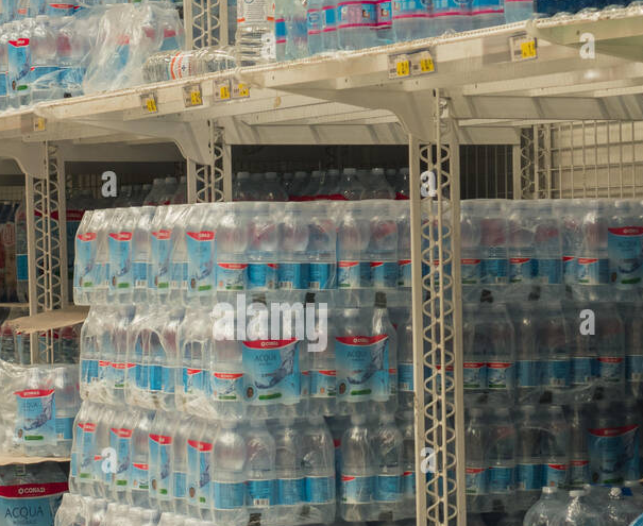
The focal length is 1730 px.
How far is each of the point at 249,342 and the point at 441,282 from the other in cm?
65

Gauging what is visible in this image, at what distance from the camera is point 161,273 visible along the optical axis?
557cm

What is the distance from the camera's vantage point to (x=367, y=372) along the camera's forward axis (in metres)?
5.32

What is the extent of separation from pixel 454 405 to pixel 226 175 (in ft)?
5.32

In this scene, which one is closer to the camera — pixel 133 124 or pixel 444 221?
pixel 444 221

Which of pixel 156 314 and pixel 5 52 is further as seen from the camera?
pixel 5 52

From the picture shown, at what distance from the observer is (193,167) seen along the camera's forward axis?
6.32m

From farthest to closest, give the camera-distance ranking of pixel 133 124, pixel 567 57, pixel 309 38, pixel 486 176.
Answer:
pixel 486 176, pixel 133 124, pixel 309 38, pixel 567 57

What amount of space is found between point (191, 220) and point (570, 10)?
1887 millimetres

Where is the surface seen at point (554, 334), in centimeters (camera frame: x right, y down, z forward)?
(75, 23, 557)

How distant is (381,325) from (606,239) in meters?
0.83

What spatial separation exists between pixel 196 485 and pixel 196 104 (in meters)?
1.16

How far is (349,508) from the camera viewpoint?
5280 millimetres

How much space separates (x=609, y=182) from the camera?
22.6 ft

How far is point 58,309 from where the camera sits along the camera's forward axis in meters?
7.23

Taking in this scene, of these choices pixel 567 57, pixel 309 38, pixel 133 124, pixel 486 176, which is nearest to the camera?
pixel 567 57

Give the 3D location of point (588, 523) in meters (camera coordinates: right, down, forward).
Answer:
(0.79, 0.77, 5.11)

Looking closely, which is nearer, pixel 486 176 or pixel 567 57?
pixel 567 57

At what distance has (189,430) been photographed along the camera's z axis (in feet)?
17.3

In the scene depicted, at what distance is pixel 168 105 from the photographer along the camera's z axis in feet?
18.1

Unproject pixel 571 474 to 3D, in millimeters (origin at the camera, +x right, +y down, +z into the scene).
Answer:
(797, 675, 5526)

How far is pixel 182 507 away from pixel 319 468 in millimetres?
452

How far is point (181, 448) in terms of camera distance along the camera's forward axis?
5343 millimetres
